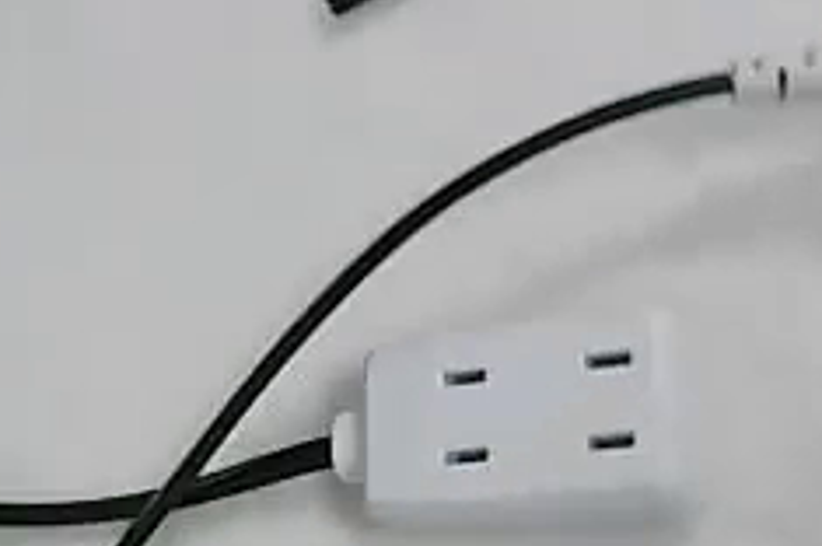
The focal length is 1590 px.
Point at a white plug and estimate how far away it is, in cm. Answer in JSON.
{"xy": [515, 421], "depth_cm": 22.1}
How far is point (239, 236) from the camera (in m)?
0.245
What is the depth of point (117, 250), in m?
0.251
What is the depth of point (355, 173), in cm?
24.0
